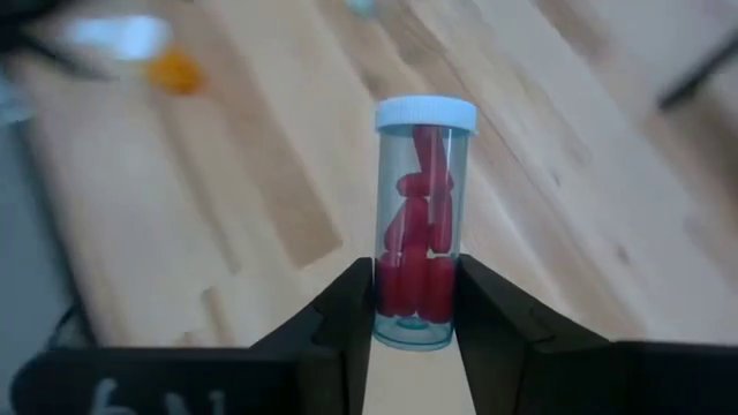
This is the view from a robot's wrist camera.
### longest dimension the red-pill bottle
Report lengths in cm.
6.3 centimetres or so.

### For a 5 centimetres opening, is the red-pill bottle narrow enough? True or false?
true

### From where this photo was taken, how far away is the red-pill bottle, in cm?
It's about 8.9 centimetres away.

